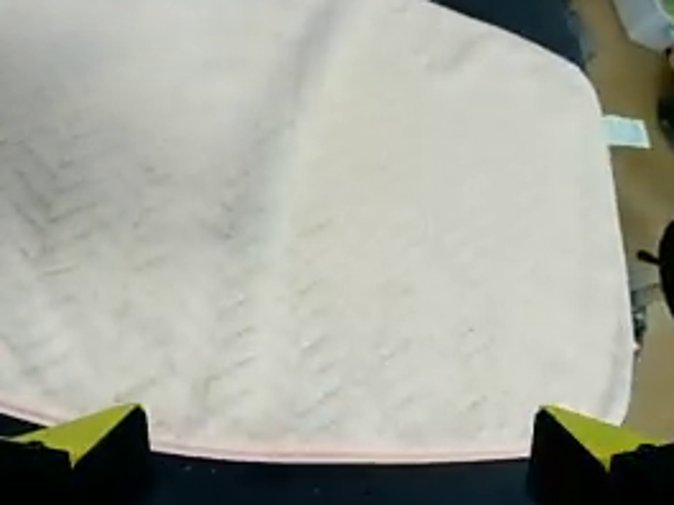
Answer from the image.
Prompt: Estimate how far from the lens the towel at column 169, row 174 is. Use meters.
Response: about 0.301 meters

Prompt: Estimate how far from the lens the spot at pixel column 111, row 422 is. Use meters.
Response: about 0.090 meters

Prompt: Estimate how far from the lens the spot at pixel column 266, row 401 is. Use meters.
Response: about 0.278 meters

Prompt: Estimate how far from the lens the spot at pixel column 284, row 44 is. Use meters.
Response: about 0.354 meters

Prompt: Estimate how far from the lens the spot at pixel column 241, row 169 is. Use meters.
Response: about 0.315 meters

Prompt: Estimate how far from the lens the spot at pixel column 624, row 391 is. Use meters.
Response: about 0.361 meters

